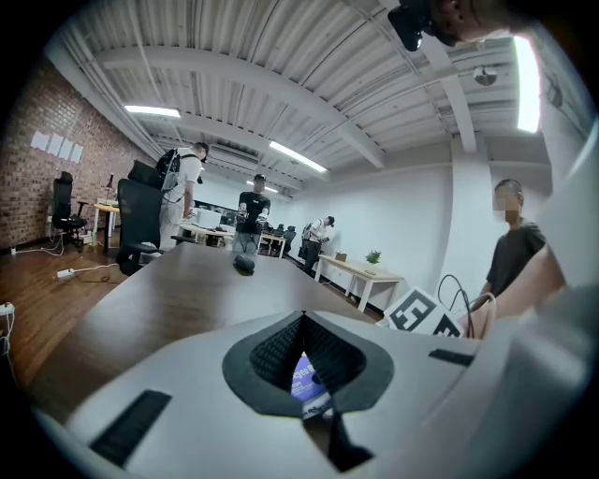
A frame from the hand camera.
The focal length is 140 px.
* **relative depth pixel column 245, row 141 wrt pixel column 268, row 283:** 2.01 m.
* **depth of pixel column 340, row 157:** 2.91 m.
* **distance from camera to pixel column 291, row 174:** 4.54 m.
* **pixel column 268, row 283–pixel column 245, row 141 distance:** 3.27 m.
* **depth reading for pixel column 227, row 202:** 4.90 m.
